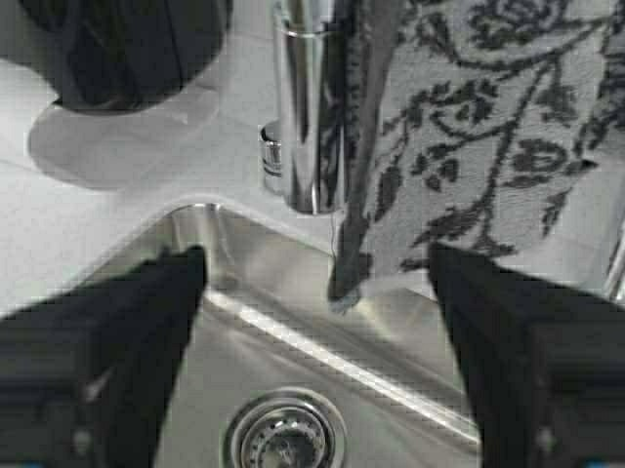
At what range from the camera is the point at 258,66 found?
22.45 inches

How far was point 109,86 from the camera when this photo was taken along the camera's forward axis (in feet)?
1.536

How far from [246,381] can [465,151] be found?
383 millimetres

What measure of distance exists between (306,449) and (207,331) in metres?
0.155

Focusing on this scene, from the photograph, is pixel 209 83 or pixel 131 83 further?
pixel 209 83

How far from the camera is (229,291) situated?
1.959 ft

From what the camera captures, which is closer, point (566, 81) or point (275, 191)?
point (566, 81)

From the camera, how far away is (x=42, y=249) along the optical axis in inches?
19.91

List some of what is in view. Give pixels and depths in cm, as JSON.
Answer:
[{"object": "cloth", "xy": [488, 128], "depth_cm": 25.5}]

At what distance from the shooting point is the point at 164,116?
0.630 metres

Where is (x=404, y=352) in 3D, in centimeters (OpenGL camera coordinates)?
(5.2, -10.5, -49.7)

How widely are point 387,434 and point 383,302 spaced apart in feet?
0.411

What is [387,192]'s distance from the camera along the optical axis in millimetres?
253

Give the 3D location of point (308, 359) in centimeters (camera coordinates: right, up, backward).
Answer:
(-2.7, -12.5, -56.3)

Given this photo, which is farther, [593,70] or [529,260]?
[529,260]

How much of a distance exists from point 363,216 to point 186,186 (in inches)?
13.63

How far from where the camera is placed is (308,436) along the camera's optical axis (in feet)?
1.735

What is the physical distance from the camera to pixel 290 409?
0.547 metres
